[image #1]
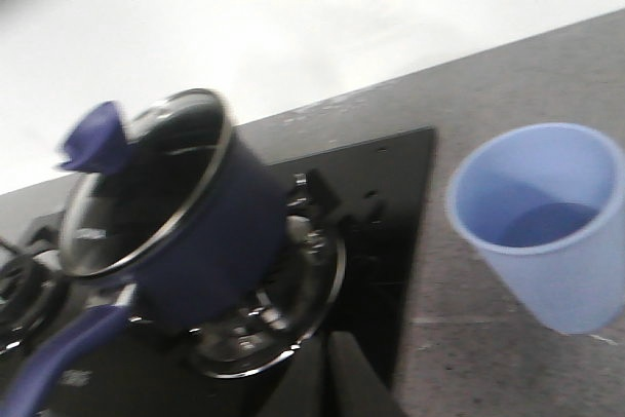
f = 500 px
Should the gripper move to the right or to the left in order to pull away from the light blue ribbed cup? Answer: Left.
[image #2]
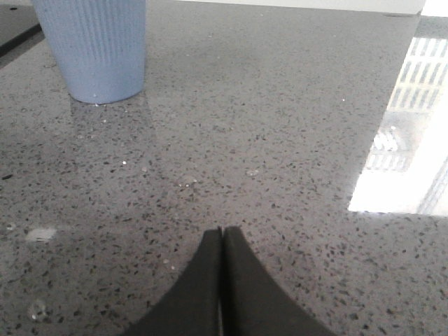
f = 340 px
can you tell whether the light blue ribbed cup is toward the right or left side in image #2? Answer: Left.
